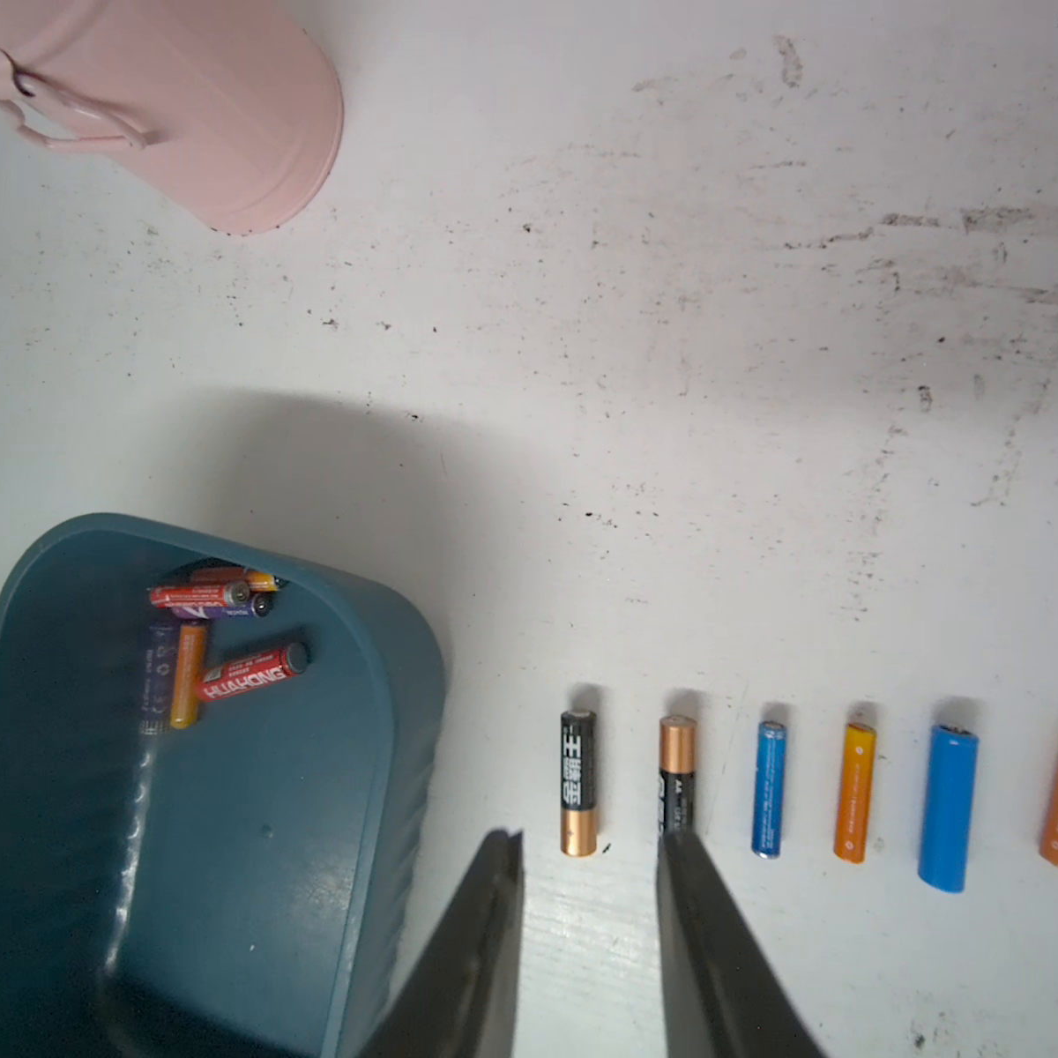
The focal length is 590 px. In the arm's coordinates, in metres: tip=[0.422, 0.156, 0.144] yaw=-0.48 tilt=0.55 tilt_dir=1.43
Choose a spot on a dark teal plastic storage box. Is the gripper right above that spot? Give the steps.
Dark teal plastic storage box: pixel (177, 883)
Going straight down, the gripper lands at: (649, 686)
Offset right in the image ≈ -0.212 m
Offset up in the image ≈ -0.091 m
Image right, in the arm's axes = (cos(yaw), sin(yaw)) = (cos(-0.48), sin(-0.48)) = (0.887, -0.462)
Image up, in the arm's axes = (-sin(yaw), cos(yaw)) = (0.462, 0.887)
Move = offset right * image right + offset up * image up = -0.212 * (0.887, -0.462) + (-0.091) * (0.462, 0.887) = (-0.230, 0.017) m
New position = tip + move = (0.422, 0.156) + (-0.230, 0.017) = (0.192, 0.173) m
Distance to move = sqrt((-0.230)^2 + 0.017^2) = 0.231 m
Lined up (within 0.02 m)? 0.231 >= 0.02, so no
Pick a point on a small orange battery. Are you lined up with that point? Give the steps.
Small orange battery: pixel (195, 629)
Going straight down, the gripper lands at: (649, 686)
Offset right in the image ≈ -0.199 m
Offset up in the image ≈ 0.016 m
Image right, in the arm's axes = (cos(yaw), sin(yaw)) = (cos(-0.48), sin(-0.48)) = (0.887, -0.462)
Image up, in the arm's axes = (-sin(yaw), cos(yaw)) = (0.462, 0.887)
Move = offset right * image right + offset up * image up = -0.199 * (0.887, -0.462) + 0.016 * (0.462, 0.887) = (-0.169, 0.106) m
New position = tip + move = (0.422, 0.156) + (-0.169, 0.106) = (0.253, 0.262) m
Distance to move = sqrt((-0.169)^2 + 0.106^2) = 0.199 m
Lined up (within 0.02 m)? 0.199 >= 0.02, so no
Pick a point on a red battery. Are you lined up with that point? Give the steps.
Red battery: pixel (271, 666)
Going straight down, the gripper lands at: (649, 686)
Offset right in the image ≈ -0.155 m
Offset up in the image ≈ 0.004 m
Image right, in the arm's axes = (cos(yaw), sin(yaw)) = (cos(-0.48), sin(-0.48)) = (0.887, -0.462)
Image up, in the arm's axes = (-sin(yaw), cos(yaw)) = (0.462, 0.887)
Move = offset right * image right + offset up * image up = -0.155 * (0.887, -0.462) + 0.004 * (0.462, 0.887) = (-0.136, 0.075) m
New position = tip + move = (0.422, 0.156) + (-0.136, 0.075) = (0.286, 0.231) m
Distance to move = sqrt((-0.136)^2 + 0.075^2) = 0.155 m
Lined up (within 0.02 m)? 0.155 >= 0.02, so no
